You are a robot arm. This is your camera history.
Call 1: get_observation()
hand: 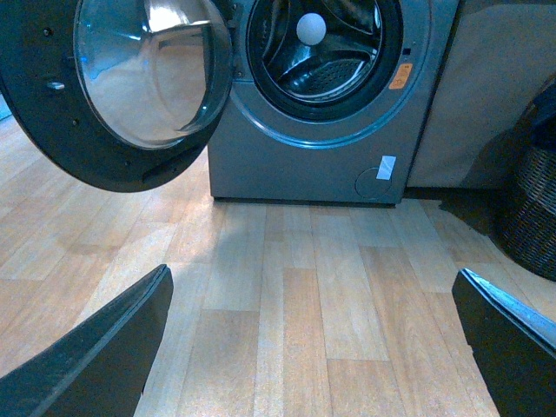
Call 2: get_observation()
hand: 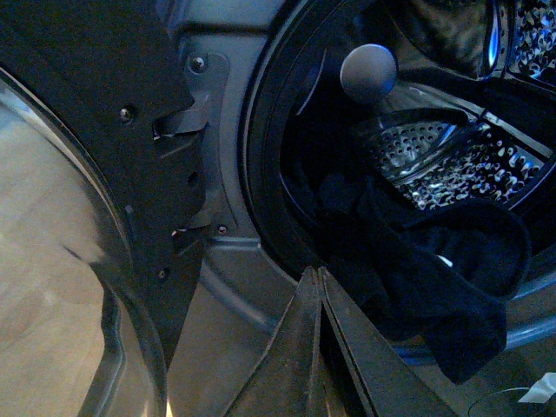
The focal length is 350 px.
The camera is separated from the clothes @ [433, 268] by 31.3 centimetres.
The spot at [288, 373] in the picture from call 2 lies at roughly 6.3 centimetres from the camera.
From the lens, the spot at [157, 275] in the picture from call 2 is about 24.4 centimetres away.
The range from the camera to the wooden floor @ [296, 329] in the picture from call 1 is 73.9 centimetres.
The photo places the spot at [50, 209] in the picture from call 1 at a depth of 103.0 centimetres.
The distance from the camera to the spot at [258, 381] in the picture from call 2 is 6.0 centimetres.
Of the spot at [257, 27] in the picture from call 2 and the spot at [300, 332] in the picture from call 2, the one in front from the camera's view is the spot at [300, 332] in the picture from call 2.
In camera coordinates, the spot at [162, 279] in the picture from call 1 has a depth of 9.4 centimetres.
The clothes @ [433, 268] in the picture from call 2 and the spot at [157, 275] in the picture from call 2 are 23.7 centimetres apart.
